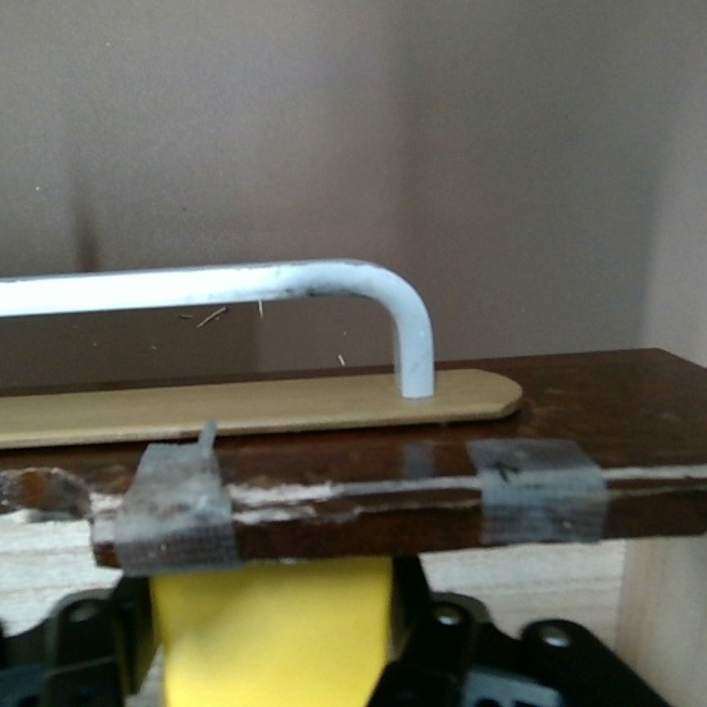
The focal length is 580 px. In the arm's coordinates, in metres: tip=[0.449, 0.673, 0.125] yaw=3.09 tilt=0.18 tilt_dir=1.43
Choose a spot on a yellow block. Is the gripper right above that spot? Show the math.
Yellow block: pixel (271, 637)
Where the gripper would land: (285, 561)
Gap right in the picture ≈ -0.001 m
Gap up in the picture ≈ 0.010 m, after correcting for the viewing angle (in raw pixels, the point is below the landing spot)
Picture right, in the arm's axes = (cos(yaw), sin(yaw)) = (cos(3.09), sin(3.09)) = (-0.999, 0.052)
Picture up, in the arm's axes = (-sin(yaw), cos(yaw)) = (-0.052, -0.999)
Move = gap right × picture right + gap up × picture up = -0.001 × (-0.999, 0.052) + 0.010 × (-0.052, -0.999) = (0.000, -0.010) m
Target = tip + move = (0.449, 0.673) + (0.000, -0.010) = (0.449, 0.663) m
Length of the move = √(0.000² + (-0.010)²) = 0.010 m
Lined up (within 0.02 m)? 0.010 < 0.02, so yes
